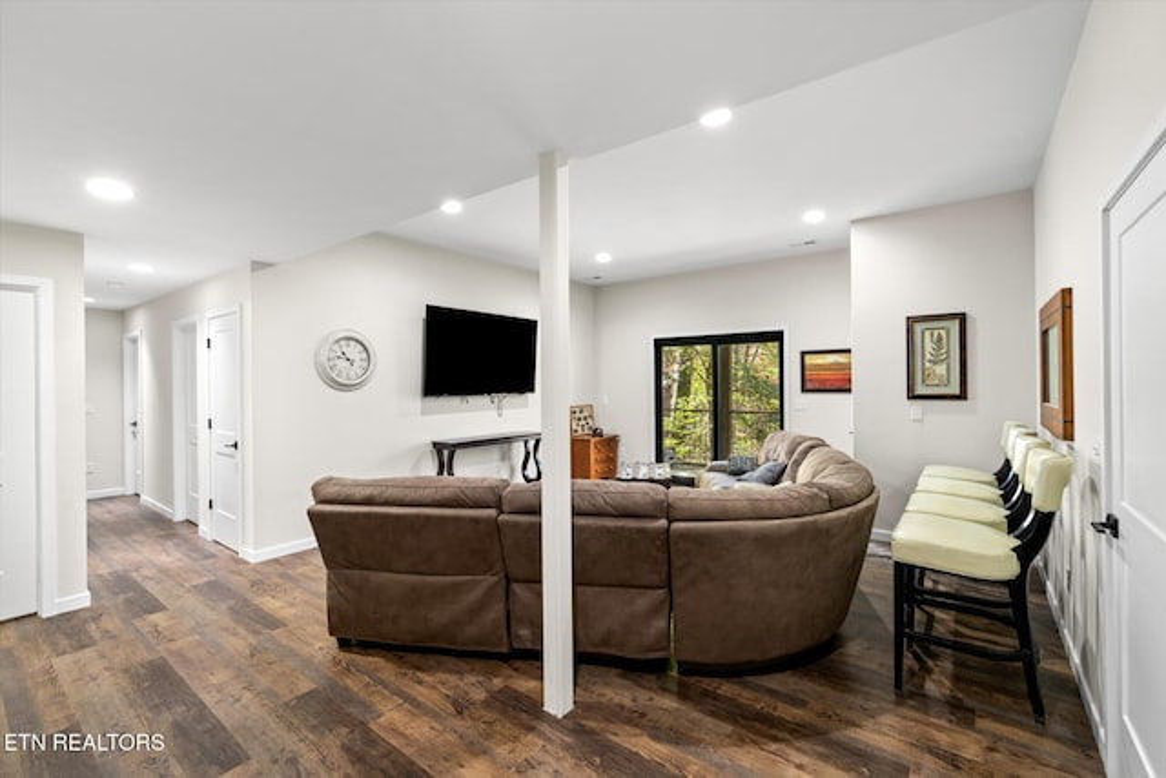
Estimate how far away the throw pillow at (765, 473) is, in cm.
458.2
